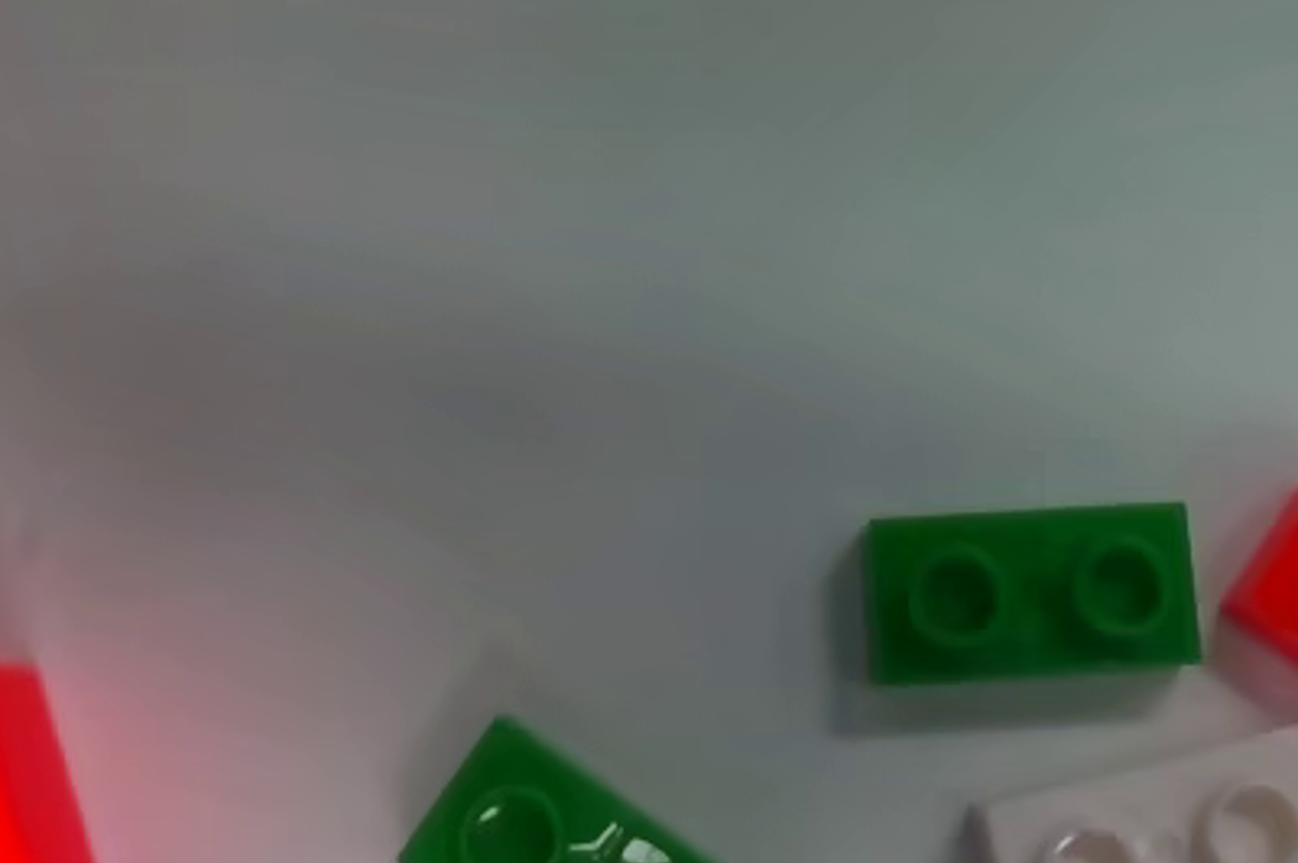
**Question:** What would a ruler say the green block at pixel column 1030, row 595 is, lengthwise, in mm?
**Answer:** 31 mm

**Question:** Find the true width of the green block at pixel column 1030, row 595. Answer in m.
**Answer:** 0.016 m

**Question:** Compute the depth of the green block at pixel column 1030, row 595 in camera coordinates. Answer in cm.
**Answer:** 18.7 cm

